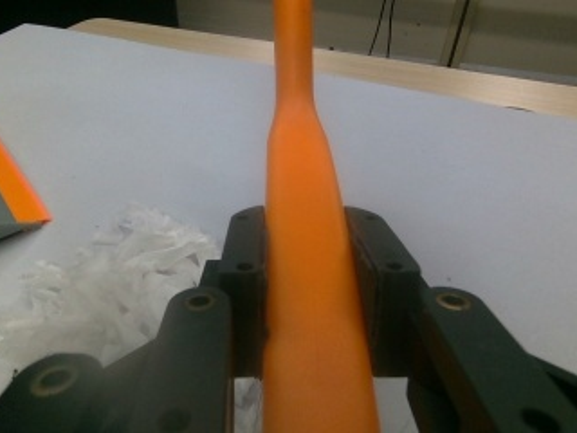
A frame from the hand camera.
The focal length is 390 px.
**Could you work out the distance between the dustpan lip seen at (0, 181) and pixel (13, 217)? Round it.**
4 cm

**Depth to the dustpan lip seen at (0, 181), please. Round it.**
23 cm

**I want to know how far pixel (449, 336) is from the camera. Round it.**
6 cm

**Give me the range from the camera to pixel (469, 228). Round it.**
21 cm

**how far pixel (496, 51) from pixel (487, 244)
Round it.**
129 cm

